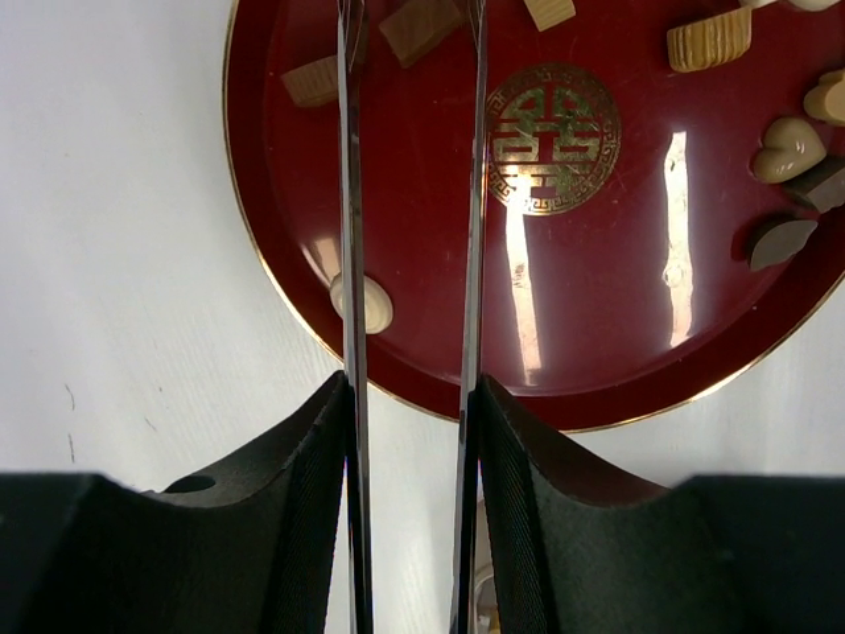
Question: Should a stitched panorama frame go on the right or left edge to reveal more space on the side of the gripper opposite the small brown chocolate at 779,238?
Answer: Left.

Question: Which way should the gripper move sideways to bump into the small brown chocolate at 779,238, left or right, from the camera's view?
Answer: Right.

